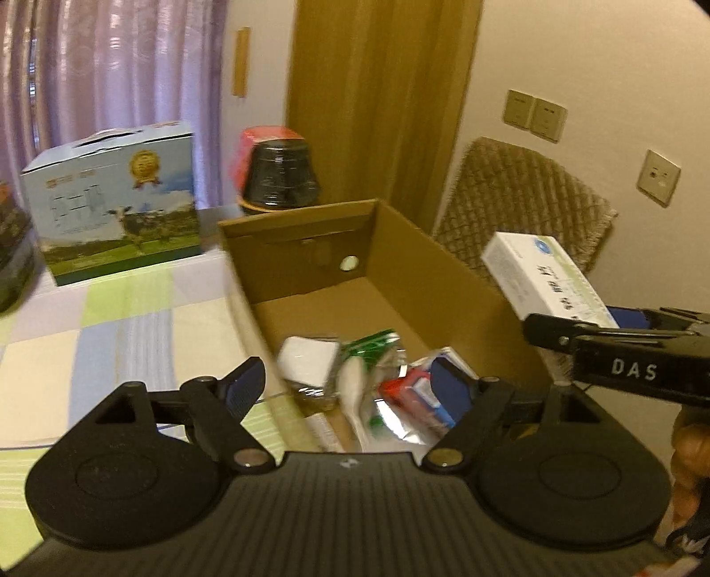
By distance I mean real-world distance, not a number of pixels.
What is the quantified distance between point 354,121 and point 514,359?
0.593 metres

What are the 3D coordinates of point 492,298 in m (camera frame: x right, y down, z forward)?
(0.135, 0.014, 0.293)

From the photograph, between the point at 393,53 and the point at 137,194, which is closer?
the point at 137,194

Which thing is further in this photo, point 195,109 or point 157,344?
point 195,109

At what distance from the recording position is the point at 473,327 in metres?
0.325

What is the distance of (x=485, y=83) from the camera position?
2.278ft

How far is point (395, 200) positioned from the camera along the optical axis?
87.0 centimetres

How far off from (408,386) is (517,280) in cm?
13.0

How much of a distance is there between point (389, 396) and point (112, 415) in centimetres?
24.1

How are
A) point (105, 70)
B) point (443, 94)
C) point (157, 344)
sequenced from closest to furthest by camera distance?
1. point (157, 344)
2. point (443, 94)
3. point (105, 70)

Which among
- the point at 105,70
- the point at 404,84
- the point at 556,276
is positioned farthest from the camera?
the point at 105,70

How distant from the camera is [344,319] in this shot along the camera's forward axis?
427 millimetres

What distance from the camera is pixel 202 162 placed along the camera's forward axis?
1.240 m

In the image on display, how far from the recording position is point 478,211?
76.3 cm

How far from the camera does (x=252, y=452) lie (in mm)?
62

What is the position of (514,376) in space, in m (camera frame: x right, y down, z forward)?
(0.160, 0.090, 0.285)

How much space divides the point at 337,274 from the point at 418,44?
1.921ft

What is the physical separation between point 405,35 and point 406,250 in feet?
1.798

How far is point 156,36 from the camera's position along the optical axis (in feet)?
2.717

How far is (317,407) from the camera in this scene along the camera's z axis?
11.93 inches

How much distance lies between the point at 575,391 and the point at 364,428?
220mm

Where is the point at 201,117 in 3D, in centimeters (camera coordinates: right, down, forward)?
(-59.5, -66.7, 112.1)

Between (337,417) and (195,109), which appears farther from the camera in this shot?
(195,109)
